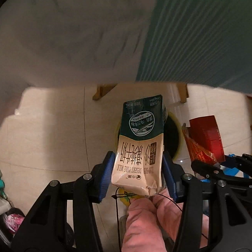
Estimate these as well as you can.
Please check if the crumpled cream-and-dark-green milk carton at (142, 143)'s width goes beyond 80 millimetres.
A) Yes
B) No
B

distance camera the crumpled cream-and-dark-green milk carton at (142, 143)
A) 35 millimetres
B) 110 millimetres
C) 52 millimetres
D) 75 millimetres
B

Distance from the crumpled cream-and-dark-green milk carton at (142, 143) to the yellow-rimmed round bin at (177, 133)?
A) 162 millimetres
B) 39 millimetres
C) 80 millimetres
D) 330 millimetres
D

